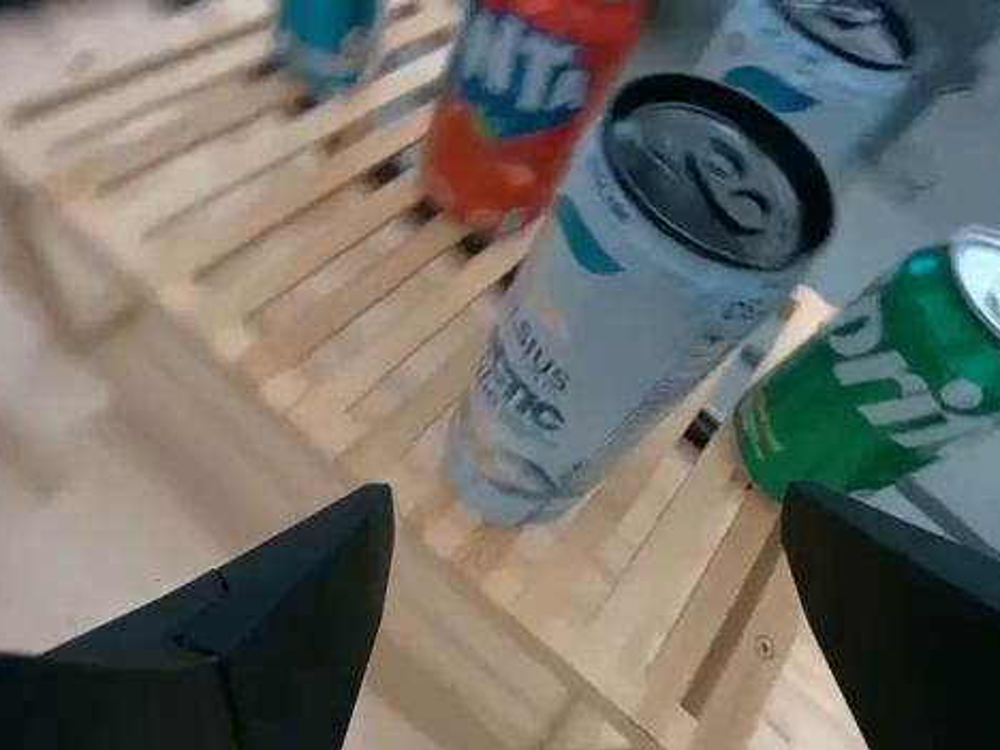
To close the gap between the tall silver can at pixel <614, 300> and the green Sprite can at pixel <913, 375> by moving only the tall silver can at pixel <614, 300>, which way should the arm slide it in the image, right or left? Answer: right
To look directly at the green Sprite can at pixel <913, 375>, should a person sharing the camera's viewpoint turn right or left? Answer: right
